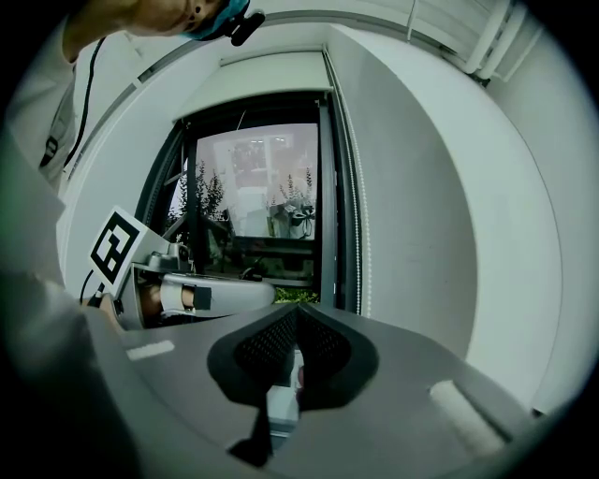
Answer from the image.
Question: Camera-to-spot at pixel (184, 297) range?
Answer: around 9.0 cm

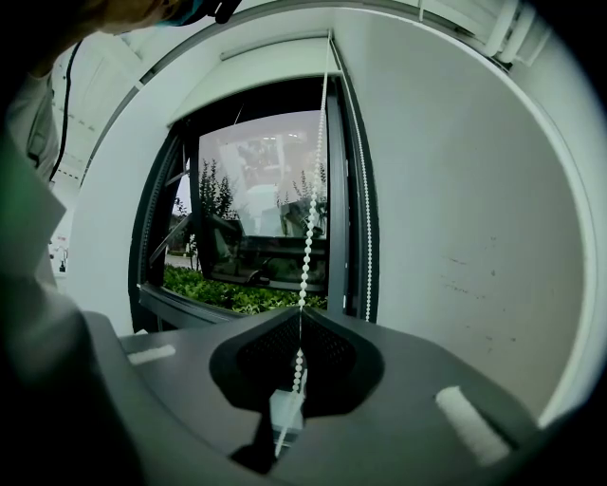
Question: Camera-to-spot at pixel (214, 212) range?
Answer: around 58.1 cm

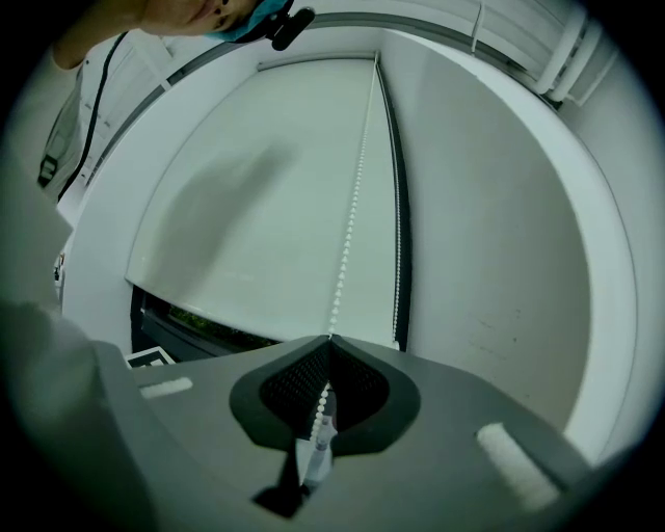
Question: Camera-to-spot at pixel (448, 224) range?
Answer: around 14.9 cm

